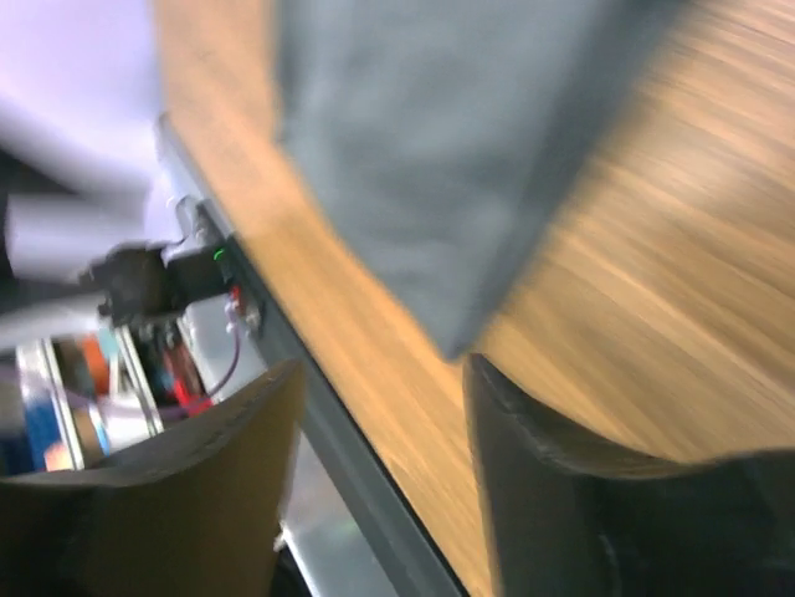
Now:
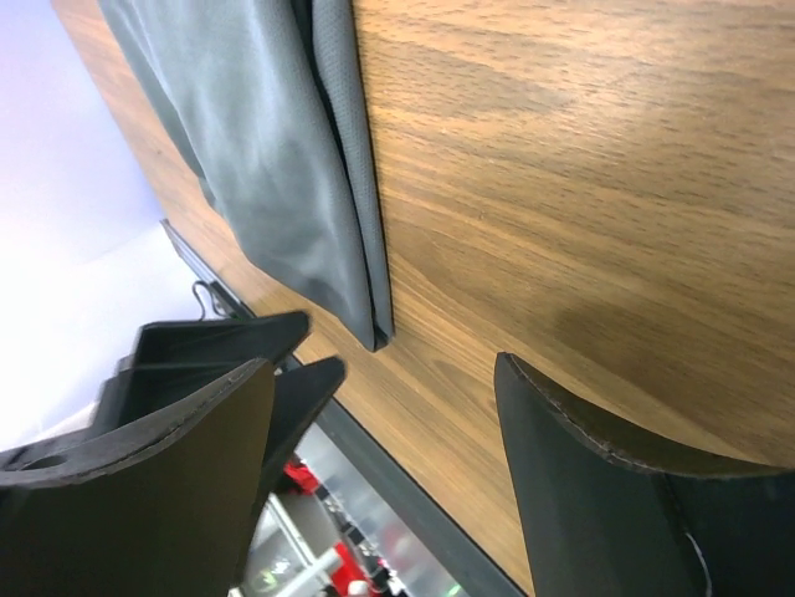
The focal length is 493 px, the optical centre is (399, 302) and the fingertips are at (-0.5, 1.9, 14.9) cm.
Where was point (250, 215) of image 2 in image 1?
[361, 187]
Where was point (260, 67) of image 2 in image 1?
[495, 71]
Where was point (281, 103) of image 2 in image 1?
[502, 117]
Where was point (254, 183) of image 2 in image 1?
[393, 163]
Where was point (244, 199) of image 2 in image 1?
[365, 170]
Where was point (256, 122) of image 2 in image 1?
[445, 116]
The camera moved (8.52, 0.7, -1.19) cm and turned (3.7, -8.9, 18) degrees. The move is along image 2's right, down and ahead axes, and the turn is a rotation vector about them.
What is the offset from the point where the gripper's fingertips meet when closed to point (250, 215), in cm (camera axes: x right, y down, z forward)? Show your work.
Match in image 1: (361, 187)
Lens distortion: small
Corrected for the turn = (361, 187) rotated by (-3.7, 8.9, -18) degrees = (408, 225)
Parallax in x = 408 − 250 = 158 px
Pixels from centre = 408 − 399 = 9 px
Depth = (focal length × move right − pixels from centre × move ahead) ÷ parallax = (493 × 8.52 − 9 × (-1.19)) ÷ 158 = (4200.36 − (-10.71)) ÷ 158 = 4211.07 ÷ 158 = 26.7 cm
Right of the camera = (x − centre x) × depth ÷ focal length = (250 − 399) × 26.7 ÷ 493 = -8.1 cm
Down from the camera = (y − centre y) × depth ÷ focal length = (215 − 302) × 26.7 ÷ 493 = -4.7 cm
Offset = (right, down, depth) − fingertips = (-8.1, -4.7, 26.7) − (-0.5, 1.9, 14.9) = (-7.6, -6.6, 11.8) cm
If I closed now, would that point be between the fingertips? no
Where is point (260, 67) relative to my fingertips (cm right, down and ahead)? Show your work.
Match in image 1: (495, 71)
Lens distortion: small
Corrected for the turn = (495, 71) rotated by (-3.7, 8.9, -18) degrees = (499, 72)
Parallax in x = 499 − 260 = 239 px
Pixels from centre = 499 − 399 = 100 px
Depth = (focal length × move right − pixels from centre × move ahead) ÷ parallax = (493 × 8.52 − 100 × (-1.19)) ÷ 239 = (4200.36 − (-119)) ÷ 239 = 4319.36 ÷ 239 = 18.1 cm
Right of the camera = (x − centre x) × depth ÷ focal length = (260 − 399) × 18.1 ÷ 493 = -5.1 cm
Down from the camera = (y − centre y) × depth ÷ focal length = (67 − 302) × 18.1 ÷ 493 = -8.6 cm
Offset = (right, down, depth) − fingertips = (-5.1, -8.6, 18.1) − (-0.5, 1.9, 14.9) = (-4.6, -10.5, 3.2) cm
If I closed now, would that point be between the fingertips? no
